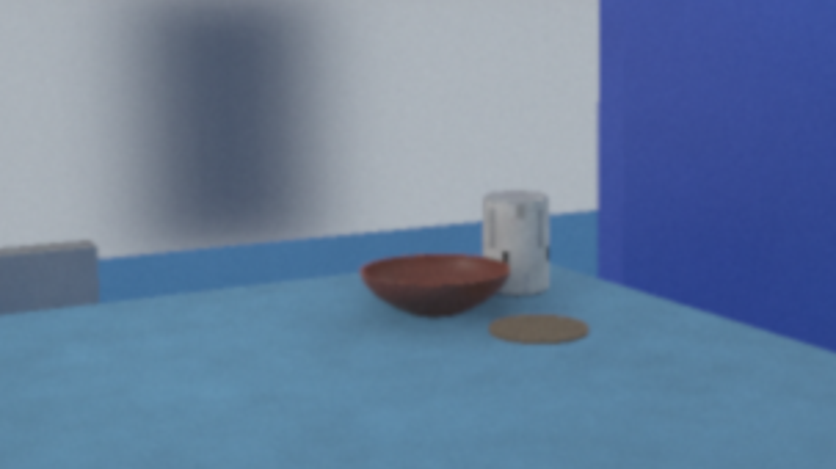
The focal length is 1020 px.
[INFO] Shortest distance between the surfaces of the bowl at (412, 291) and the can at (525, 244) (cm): 0.9 centimetres
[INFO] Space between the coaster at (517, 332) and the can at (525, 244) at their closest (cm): 8.6 centimetres
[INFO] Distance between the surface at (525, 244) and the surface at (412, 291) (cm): 17.4 centimetres
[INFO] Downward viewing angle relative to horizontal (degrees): 10°
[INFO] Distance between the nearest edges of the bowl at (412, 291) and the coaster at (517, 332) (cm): 2.5 centimetres
